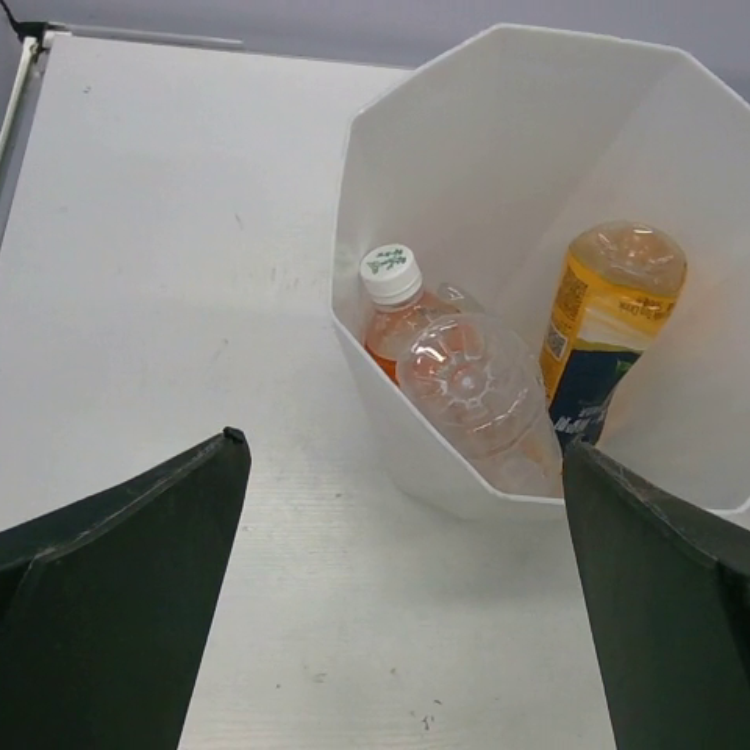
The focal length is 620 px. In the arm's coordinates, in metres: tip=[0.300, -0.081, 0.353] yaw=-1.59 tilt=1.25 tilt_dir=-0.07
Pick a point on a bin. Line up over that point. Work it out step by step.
Bin: at (532, 136)
Going straight down, the gripper lands at: (361, 560)
Gap right in the image ≈ 0.071 m
Gap up in the image ≈ 0.193 m
Image right, in the arm's axes = (cos(yaw), sin(yaw)) = (cos(-1.59), sin(-1.59)) = (-0.019, -1.000)
Image up, in the arm's axes = (-sin(yaw), cos(yaw)) = (1.000, -0.019)
Move = gap right × image right + gap up × image up = 0.071 × (-0.019, -1.000) + 0.193 × (1.000, -0.019) = (0.192, -0.075) m
Goal = tip + move = (0.300, -0.081) + (0.192, -0.075) = (0.492, -0.156) m
Length of the move = √(0.192² + (-0.075)²) = 0.206 m
Lined up already (within 0.02 m)? 0.206 ≥ 0.02, so no
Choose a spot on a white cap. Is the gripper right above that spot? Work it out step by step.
White cap: at (389, 272)
Going straight down, the gripper lands at: (361, 560)
Gap right in the image ≈ 0.002 m
Gap up in the image ≈ 0.115 m
Image right, in the arm's axes = (cos(yaw), sin(yaw)) = (cos(-1.59), sin(-1.59)) = (-0.019, -1.000)
Image up, in the arm's axes = (-sin(yaw), cos(yaw)) = (1.000, -0.019)
Move = gap right × image right + gap up × image up = 0.002 × (-0.019, -1.000) + 0.115 × (1.000, -0.019) = (0.115, -0.004) m
Goal = tip + move = (0.300, -0.081) + (0.115, -0.004) = (0.415, -0.085) m
Length of the move = √(0.115² + (-0.004)²) = 0.115 m
Lined up (within 0.02 m)? 0.115 ≥ 0.02, so no
